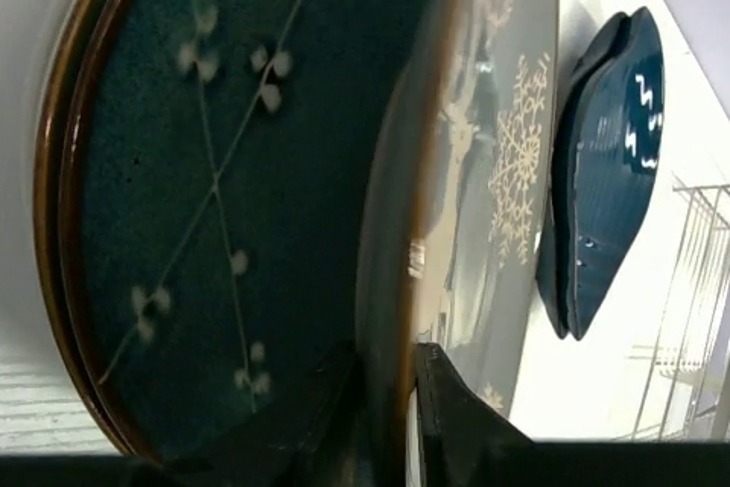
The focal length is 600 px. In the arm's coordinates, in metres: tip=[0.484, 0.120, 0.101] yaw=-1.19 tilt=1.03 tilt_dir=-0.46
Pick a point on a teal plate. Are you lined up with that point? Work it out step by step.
Teal plate: pixel (248, 50)
Where the gripper would land if lowered vertically: (258, 313)
Offset right in the image ≈ 0.000 m
Offset up in the image ≈ 0.074 m
Image right, in the arm's axes = (cos(yaw), sin(yaw)) = (cos(-1.19), sin(-1.19)) = (0.372, -0.928)
Image up, in the arm's axes = (-sin(yaw), cos(yaw)) = (0.928, 0.372)
Move = offset right × image right + offset up × image up = 0.000 × (0.372, -0.928) + 0.074 × (0.928, 0.372) = (0.069, 0.028) m
Target = tip + move = (0.484, 0.120) + (0.069, 0.028) = (0.553, 0.148) m
Length of the move = √(0.069² + 0.028²) = 0.074 m
Lined up (within 0.02 m)? 0.074 ≥ 0.02, so no
